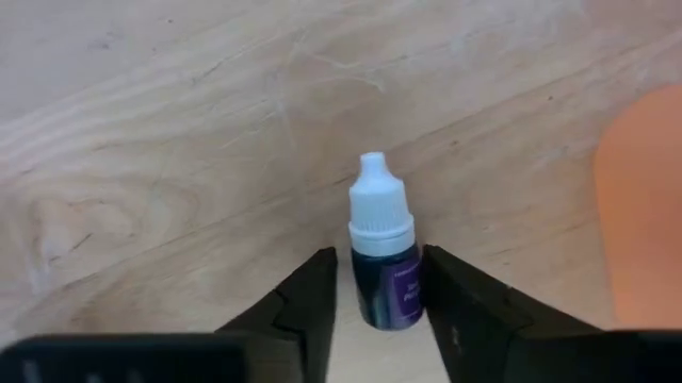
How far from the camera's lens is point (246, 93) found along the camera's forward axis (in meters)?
0.09

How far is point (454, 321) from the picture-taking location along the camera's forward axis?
0.08 m

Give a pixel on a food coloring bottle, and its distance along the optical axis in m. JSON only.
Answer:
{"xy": [386, 286], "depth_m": 0.095}

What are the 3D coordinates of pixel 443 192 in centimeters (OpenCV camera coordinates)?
(3.1, -0.1, 10.7)

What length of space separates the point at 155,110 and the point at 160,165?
0.052ft

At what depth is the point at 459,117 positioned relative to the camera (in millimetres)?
99

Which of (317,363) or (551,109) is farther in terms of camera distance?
(551,109)

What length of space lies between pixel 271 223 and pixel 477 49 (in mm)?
78

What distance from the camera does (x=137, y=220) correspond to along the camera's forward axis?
4.14 inches

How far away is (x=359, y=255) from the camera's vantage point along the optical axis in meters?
0.10

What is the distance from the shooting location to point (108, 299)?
0.378 ft

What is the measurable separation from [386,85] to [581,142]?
0.205 ft

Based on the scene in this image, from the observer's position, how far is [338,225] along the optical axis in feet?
0.36

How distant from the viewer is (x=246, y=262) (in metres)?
0.11

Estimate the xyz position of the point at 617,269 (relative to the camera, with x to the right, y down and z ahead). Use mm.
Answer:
(97, 27, 122)

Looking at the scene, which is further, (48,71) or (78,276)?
(78,276)

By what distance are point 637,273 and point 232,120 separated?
14.8cm
